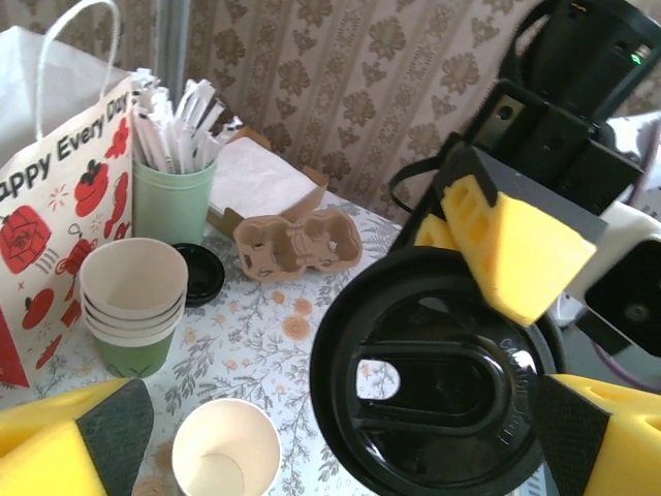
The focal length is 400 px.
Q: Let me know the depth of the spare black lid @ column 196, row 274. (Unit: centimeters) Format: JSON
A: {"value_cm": 55.1}
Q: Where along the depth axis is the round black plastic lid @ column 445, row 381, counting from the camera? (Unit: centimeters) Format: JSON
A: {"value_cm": 13.3}
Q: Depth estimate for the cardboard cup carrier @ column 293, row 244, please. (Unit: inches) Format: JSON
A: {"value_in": 24.3}
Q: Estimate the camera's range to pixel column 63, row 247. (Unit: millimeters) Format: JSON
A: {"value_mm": 361}
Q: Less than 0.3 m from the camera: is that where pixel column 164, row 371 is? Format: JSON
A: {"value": false}
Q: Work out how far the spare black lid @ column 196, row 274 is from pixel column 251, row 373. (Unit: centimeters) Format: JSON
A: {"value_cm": 15.6}
